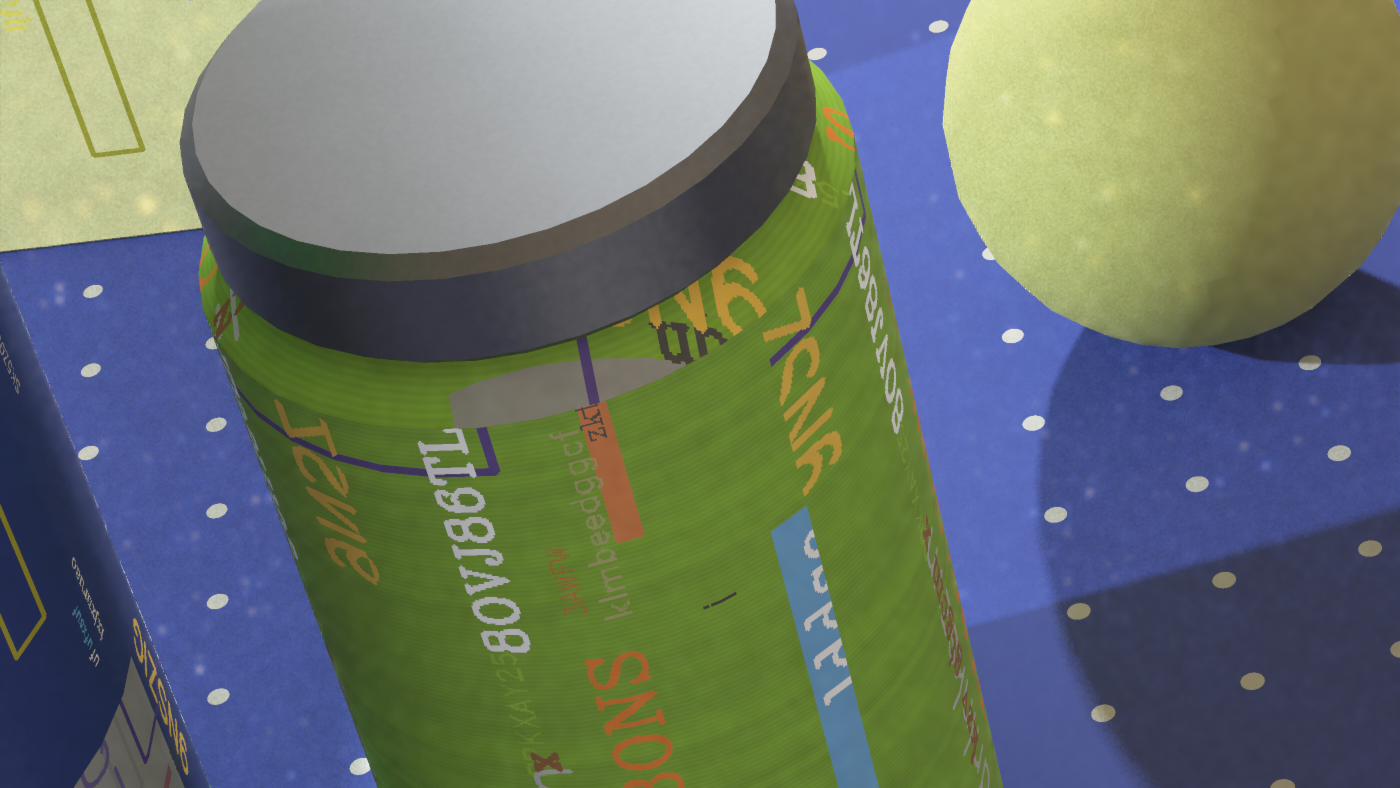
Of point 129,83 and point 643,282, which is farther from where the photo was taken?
point 129,83

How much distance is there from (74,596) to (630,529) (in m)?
0.060

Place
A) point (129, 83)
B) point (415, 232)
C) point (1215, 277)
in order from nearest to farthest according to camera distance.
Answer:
1. point (415, 232)
2. point (1215, 277)
3. point (129, 83)

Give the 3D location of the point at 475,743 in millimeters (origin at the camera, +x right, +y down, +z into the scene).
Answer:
(-25, 40, 484)

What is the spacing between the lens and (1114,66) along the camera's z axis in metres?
0.571

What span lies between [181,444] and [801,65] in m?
0.210

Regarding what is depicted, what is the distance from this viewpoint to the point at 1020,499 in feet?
1.959

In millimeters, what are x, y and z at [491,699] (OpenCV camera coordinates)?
(-23, 34, 478)

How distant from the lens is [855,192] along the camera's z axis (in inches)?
18.47

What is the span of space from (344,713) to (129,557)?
2.09 inches

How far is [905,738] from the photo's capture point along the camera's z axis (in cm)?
50.0

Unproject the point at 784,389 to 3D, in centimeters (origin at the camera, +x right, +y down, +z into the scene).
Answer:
(0.9, 0.0, 46.0)

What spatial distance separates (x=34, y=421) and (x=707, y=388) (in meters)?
0.071

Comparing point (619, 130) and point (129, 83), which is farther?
point (129, 83)

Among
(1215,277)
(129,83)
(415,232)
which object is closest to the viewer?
(415,232)

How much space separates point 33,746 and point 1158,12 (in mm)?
200

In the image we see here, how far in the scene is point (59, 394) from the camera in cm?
66.0

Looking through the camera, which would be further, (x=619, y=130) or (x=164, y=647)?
(x=164, y=647)

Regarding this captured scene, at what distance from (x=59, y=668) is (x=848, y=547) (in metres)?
0.090

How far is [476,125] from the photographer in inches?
17.93

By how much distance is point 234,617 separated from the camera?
2.009ft

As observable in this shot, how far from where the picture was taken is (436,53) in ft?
1.532

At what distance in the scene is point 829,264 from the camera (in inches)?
18.17
